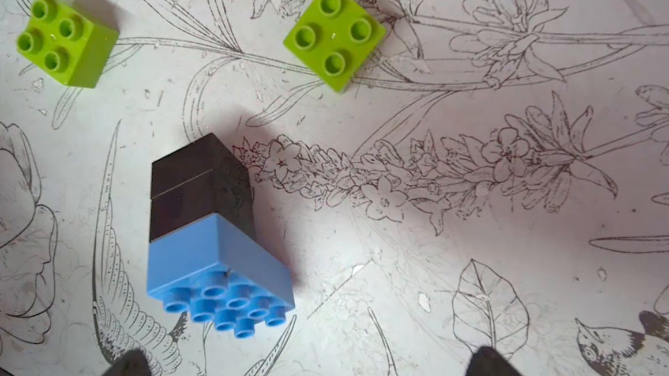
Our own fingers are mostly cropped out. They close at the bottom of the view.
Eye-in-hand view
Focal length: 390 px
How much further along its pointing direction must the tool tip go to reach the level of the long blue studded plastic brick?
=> The forward offset of the long blue studded plastic brick from the gripper's fingertips along the gripper's pointing direction is 42 millimetres.
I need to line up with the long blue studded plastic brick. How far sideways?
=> The lateral offset of the long blue studded plastic brick from the gripper fingertips is 34 millimetres left.
